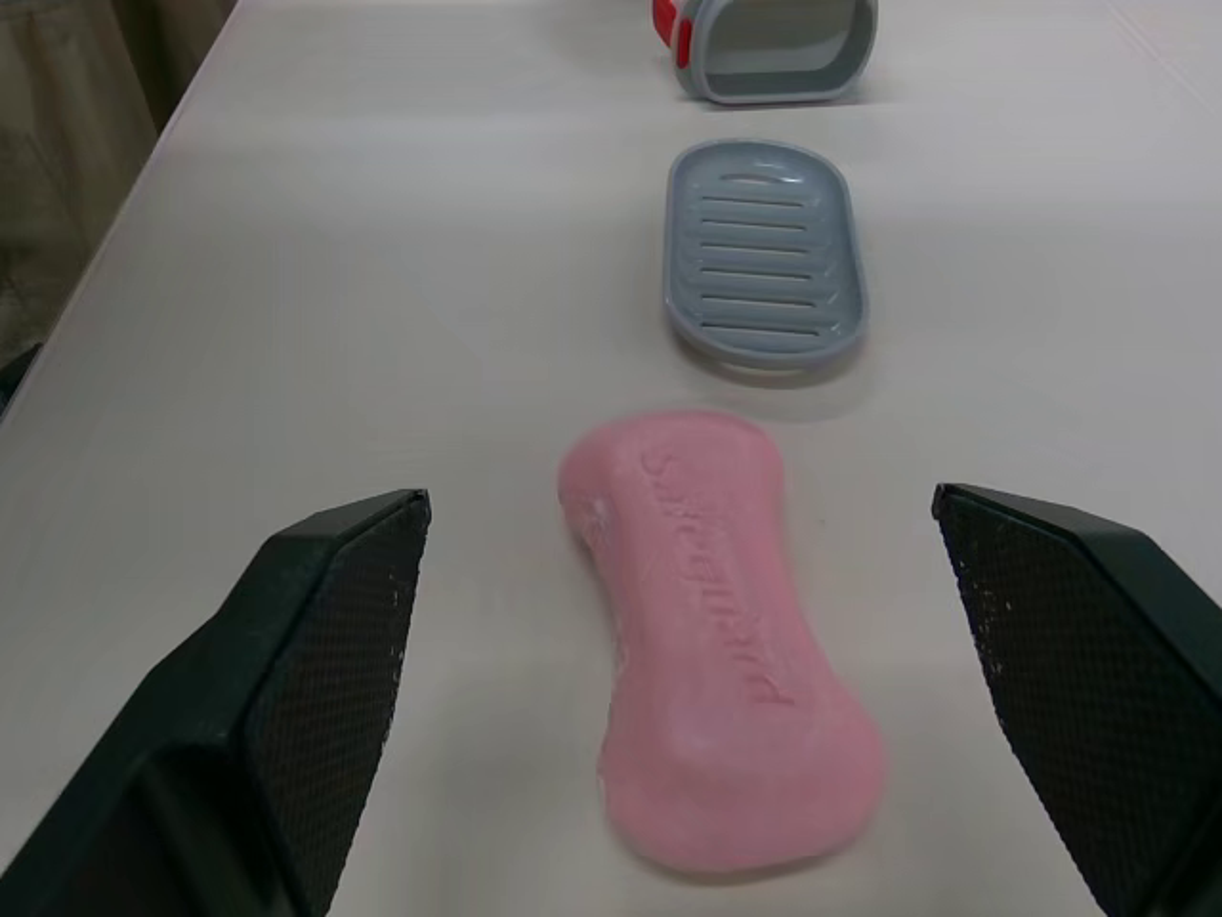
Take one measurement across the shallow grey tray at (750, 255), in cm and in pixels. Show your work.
Real size ≈ 5.5 cm
Edges: (665, 255), (858, 255)
Apparent size = 858 - 665 = 193 px
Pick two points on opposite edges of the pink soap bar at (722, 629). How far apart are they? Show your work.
Real size ≈ 8.5 cm
Edges: (691, 410), (757, 866)
Apparent size = sqrt((757 - 691)^2 + (866 - 410)^2) = 461 px
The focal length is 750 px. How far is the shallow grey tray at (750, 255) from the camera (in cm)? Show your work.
Depth = focal length * real size / apparent size = 750 * 5.5 / 193 = 21.4 cm
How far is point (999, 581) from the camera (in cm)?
8.8
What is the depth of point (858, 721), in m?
0.125
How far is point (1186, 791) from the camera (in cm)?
6.0
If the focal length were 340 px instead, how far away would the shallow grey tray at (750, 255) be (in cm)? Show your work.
Depth = focal length * real size / apparent size = 340 * 5.5 / 193 = 9.7 cm
